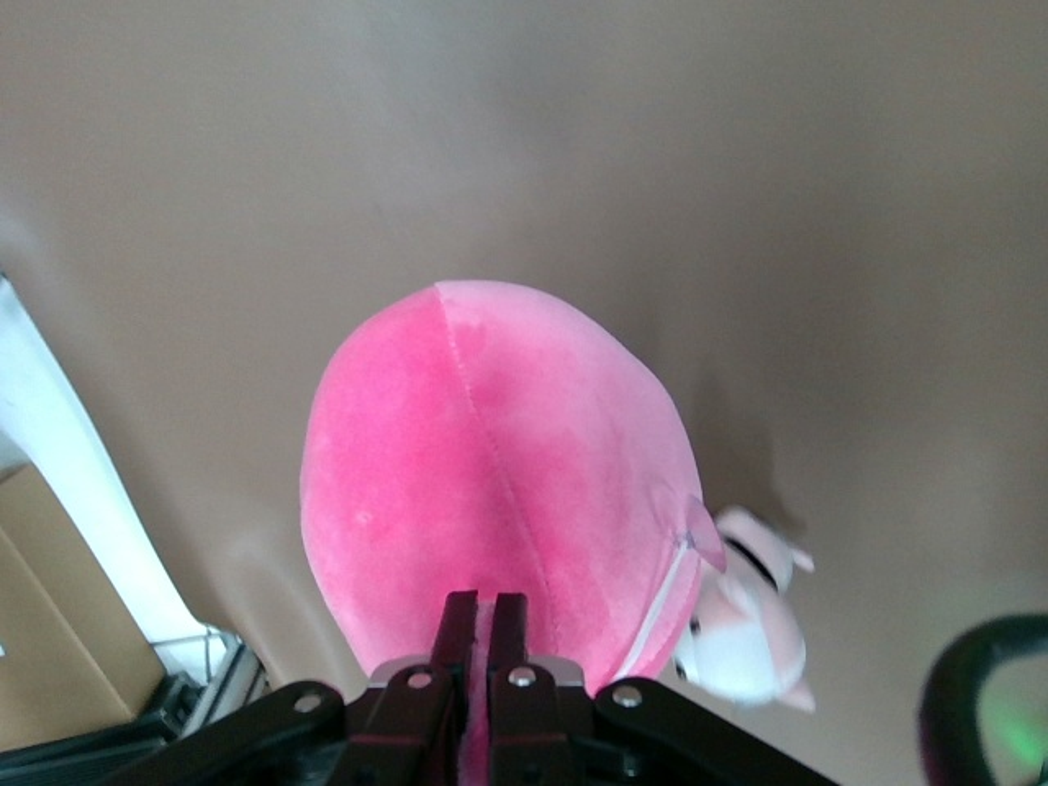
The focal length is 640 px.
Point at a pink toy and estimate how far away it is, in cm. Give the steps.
Position in the image: (496, 451)
Edges: (303, 464), (700, 502)
Apparent span = √((700 - 303)² + (502 - 464)²) = 399 px
Physical span ≈ 12.2 cm
Depth = focal length · physical span / apparent span = 640 · 12.2 / 399 = 19.6 cm
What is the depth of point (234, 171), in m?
0.487
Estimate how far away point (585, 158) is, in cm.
49.3
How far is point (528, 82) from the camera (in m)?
0.469
